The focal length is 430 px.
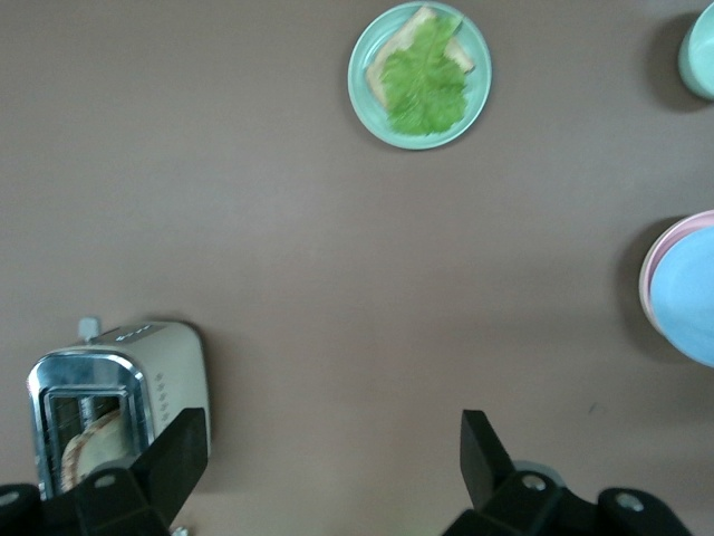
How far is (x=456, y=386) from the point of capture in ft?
2.17

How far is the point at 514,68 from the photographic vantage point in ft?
1.99

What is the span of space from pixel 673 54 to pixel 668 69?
21 millimetres

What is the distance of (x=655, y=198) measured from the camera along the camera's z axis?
0.61 meters

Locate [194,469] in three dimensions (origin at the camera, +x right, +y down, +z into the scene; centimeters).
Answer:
(-5.5, 6.6, 14.4)

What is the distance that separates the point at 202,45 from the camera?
0.63 m

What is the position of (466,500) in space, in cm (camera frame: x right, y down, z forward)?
(16.8, 36.0, 67.8)

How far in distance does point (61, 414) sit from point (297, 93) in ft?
1.75

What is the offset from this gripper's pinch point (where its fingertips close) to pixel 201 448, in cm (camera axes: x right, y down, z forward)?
(-4.4, -0.2, -1.7)

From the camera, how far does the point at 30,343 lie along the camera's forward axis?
2.272 ft

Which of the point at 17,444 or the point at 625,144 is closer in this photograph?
the point at 625,144

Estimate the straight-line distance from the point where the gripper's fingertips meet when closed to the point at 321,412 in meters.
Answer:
0.54

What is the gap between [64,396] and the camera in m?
0.53

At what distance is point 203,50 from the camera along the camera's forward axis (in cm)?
62.9

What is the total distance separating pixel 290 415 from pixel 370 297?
0.23 meters

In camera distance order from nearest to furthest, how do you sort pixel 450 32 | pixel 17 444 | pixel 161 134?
pixel 450 32
pixel 161 134
pixel 17 444

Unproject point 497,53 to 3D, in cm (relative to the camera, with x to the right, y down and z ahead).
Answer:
(19.3, -31.0, 60.6)

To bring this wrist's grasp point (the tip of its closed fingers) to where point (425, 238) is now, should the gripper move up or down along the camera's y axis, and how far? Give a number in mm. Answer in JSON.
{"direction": "up", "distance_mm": 113}

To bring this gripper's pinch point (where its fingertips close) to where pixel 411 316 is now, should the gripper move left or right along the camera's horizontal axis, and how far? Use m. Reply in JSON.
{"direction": "right", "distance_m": 0.086}

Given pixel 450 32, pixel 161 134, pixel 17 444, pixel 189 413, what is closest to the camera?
pixel 189 413

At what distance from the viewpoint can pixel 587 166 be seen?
2.019ft

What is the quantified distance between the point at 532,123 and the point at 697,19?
0.718 ft

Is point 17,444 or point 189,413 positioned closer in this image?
point 189,413

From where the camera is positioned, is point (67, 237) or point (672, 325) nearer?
point (672, 325)

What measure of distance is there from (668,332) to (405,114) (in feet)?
1.56

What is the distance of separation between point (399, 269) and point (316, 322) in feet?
0.49

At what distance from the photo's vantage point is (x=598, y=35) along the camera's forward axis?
0.59 m
